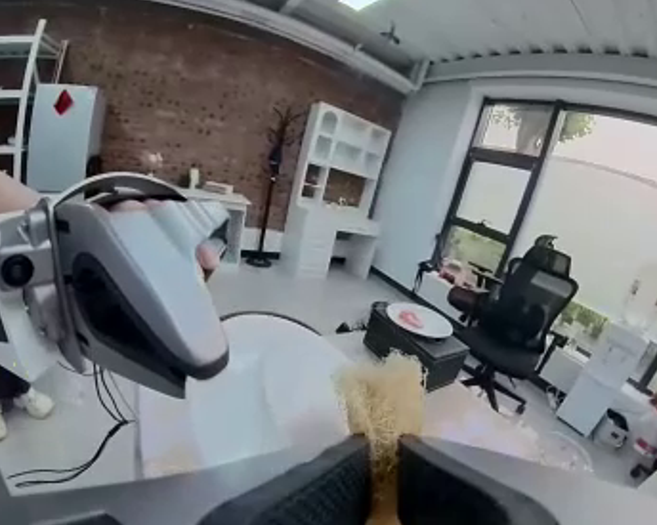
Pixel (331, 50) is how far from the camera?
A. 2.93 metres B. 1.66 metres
A
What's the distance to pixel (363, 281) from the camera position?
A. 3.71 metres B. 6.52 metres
A
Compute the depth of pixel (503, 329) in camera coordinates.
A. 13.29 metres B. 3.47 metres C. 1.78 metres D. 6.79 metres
C
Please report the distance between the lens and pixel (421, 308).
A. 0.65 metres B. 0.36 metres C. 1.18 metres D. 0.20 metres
A
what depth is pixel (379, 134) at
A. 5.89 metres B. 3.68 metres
B
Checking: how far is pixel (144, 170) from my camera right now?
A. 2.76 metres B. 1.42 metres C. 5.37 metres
A
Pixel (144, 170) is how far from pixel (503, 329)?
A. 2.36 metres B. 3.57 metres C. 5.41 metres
B
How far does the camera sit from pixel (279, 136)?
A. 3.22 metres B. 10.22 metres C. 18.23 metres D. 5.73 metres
A
